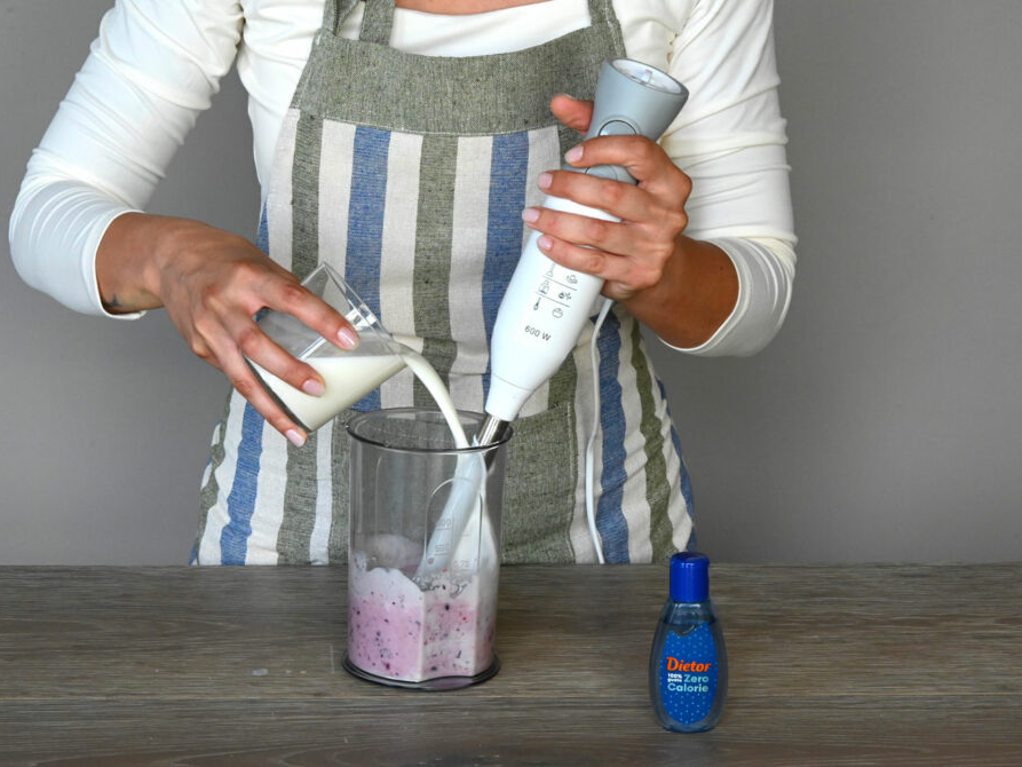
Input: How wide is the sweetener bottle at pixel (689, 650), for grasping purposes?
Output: 41mm
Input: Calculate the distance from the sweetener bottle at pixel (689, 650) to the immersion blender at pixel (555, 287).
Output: 223mm
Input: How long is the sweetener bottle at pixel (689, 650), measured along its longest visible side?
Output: 100mm
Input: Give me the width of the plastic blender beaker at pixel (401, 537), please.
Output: 88mm
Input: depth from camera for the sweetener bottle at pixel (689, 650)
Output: 1126mm
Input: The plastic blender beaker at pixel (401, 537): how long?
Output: 163mm
